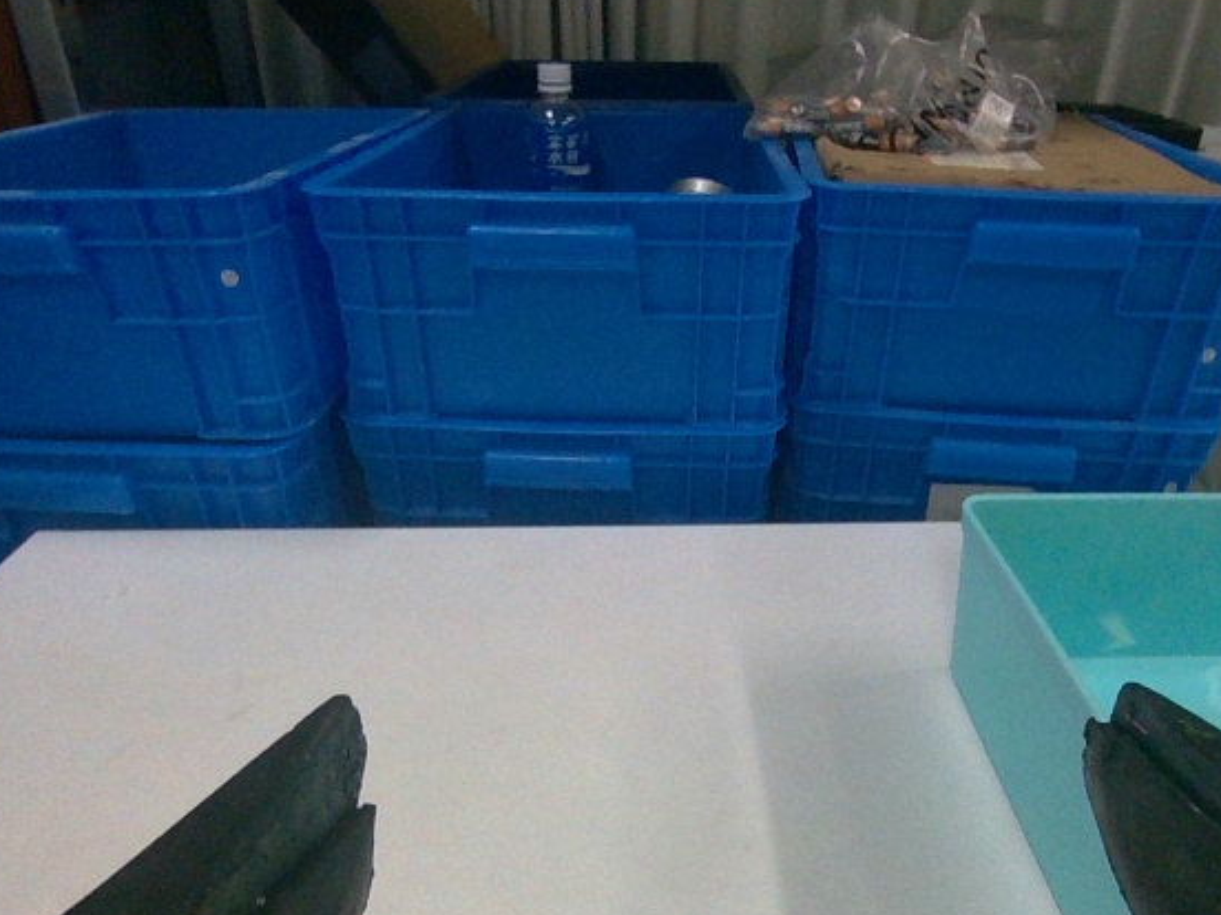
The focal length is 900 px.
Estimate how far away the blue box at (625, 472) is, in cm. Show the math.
Physical span ≈ 29.1 cm
Edges: (365, 470), (768, 474)
Apparent span = sqrt((768 - 365)^2 + (474 - 470)^2) = 403 px
Distance = focal length * physical span / apparent span = 900 * 29.1 / 403 = 65.0 cm
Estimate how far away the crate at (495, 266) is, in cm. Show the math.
Physical span ≈ 29.0 cm
Edges: (335, 266), (790, 266)
Apparent span = 790 - 335 = 455 px
Distance = focal length * physical span / apparent span = 900 * 29.0 / 455 = 57.4 cm
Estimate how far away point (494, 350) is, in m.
0.597
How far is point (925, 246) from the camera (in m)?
0.591
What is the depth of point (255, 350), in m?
0.555
